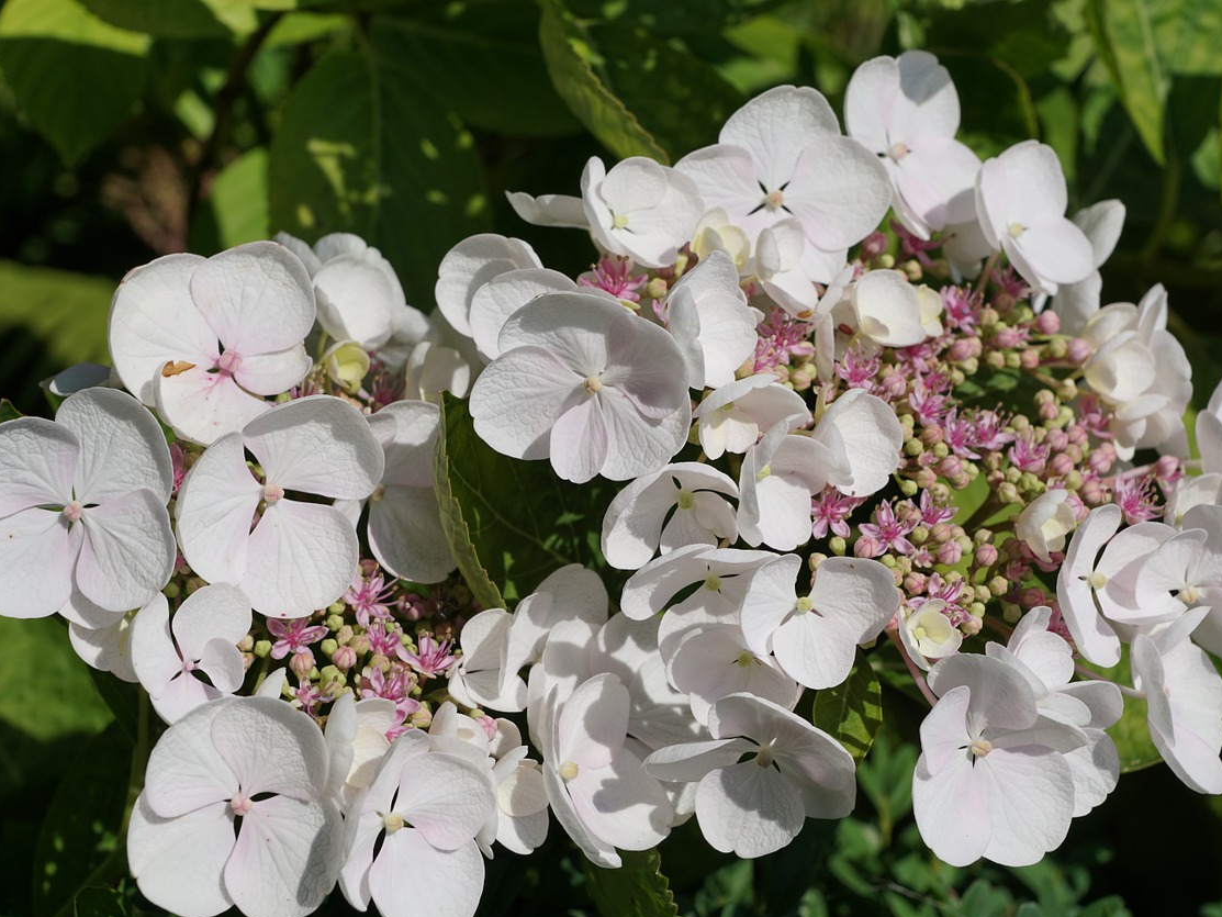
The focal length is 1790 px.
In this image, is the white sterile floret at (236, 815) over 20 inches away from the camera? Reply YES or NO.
NO
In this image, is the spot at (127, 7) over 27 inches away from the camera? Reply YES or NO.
NO
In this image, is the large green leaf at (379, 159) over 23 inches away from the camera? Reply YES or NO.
NO
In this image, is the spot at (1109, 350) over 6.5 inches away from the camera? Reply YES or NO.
YES
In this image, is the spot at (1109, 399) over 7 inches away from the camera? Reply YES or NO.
YES
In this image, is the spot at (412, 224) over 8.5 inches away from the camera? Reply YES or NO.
YES
